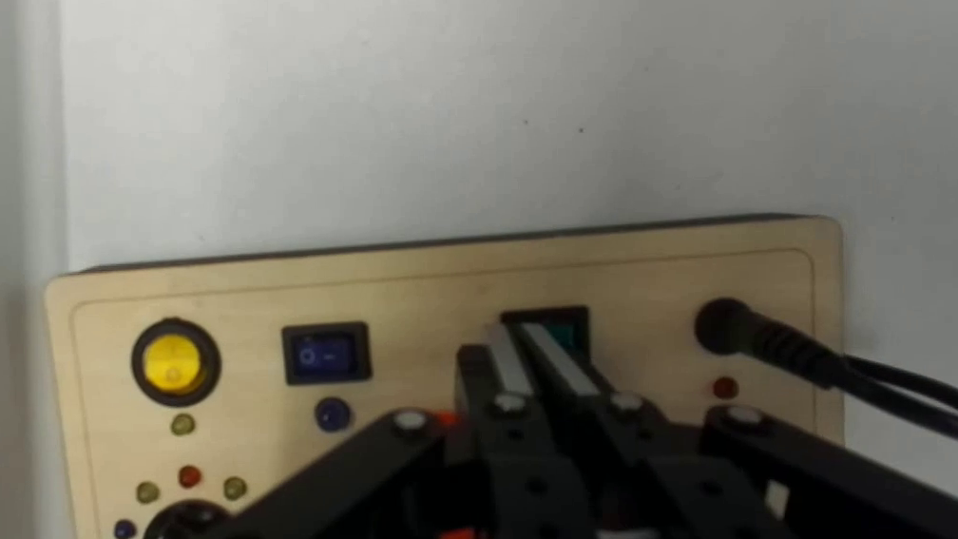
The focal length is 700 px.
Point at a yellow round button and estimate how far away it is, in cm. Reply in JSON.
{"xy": [176, 372], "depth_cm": 17.0}
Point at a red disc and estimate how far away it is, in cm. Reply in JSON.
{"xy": [188, 474], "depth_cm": 17.2}
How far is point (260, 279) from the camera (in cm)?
16.8
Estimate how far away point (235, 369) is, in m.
0.17
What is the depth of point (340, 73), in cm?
19.0
